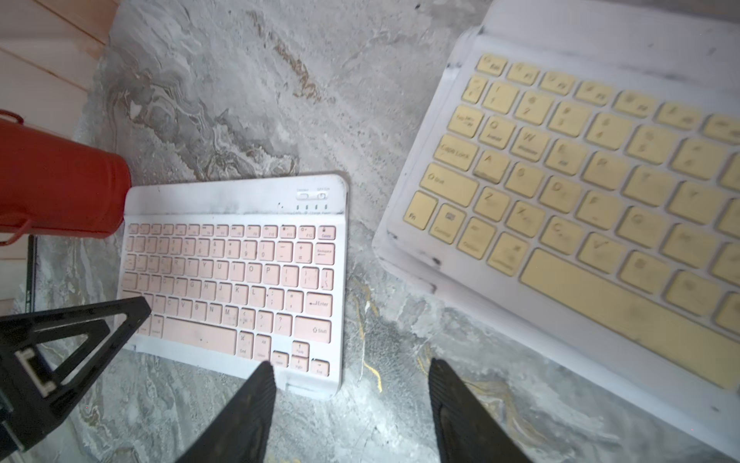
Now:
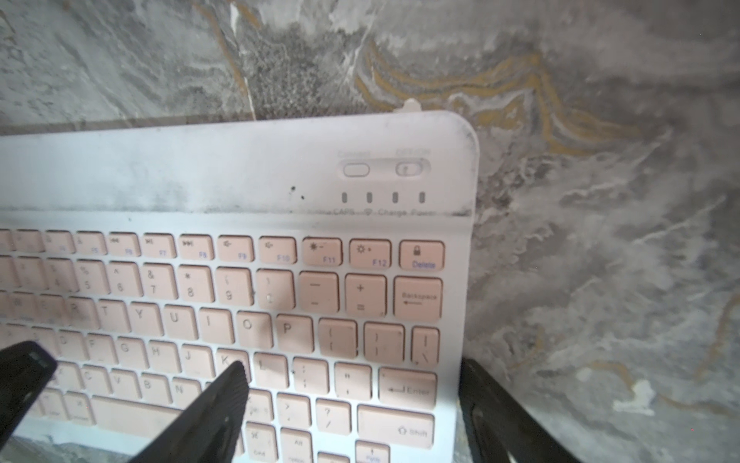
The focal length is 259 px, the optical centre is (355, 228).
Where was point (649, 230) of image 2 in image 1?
out of view
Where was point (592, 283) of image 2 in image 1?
out of view
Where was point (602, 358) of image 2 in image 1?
out of view
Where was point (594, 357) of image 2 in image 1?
out of view
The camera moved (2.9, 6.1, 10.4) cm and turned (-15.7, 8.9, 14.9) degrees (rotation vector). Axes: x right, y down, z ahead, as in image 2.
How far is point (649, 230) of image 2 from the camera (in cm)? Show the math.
Match in image 1: out of view, so can't triangulate
Depth by eye ≈ 7.5 cm
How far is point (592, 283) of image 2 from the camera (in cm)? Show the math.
Match in image 1: out of view, so can't triangulate
Depth by eye ≈ 8.0 cm
